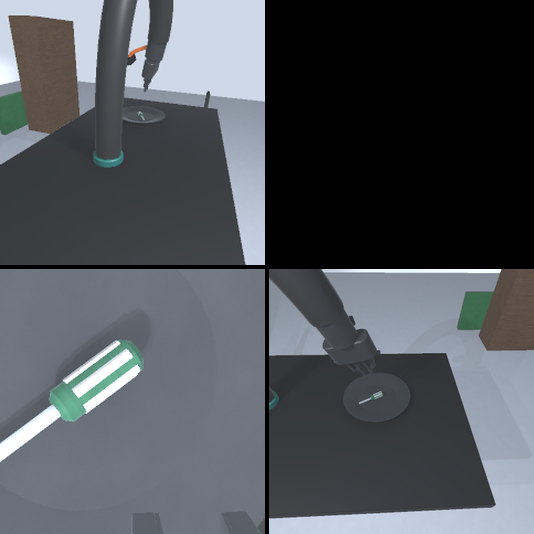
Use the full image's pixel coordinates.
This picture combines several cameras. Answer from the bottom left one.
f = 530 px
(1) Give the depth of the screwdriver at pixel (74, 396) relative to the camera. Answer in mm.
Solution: 229 mm.
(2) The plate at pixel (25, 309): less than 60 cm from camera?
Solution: Yes.
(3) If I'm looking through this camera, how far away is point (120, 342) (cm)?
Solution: 23.8 cm.
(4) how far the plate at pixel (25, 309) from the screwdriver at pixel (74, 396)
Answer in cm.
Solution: 4.5 cm.
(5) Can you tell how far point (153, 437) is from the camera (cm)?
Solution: 26.6 cm.
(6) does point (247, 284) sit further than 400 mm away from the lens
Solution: No.
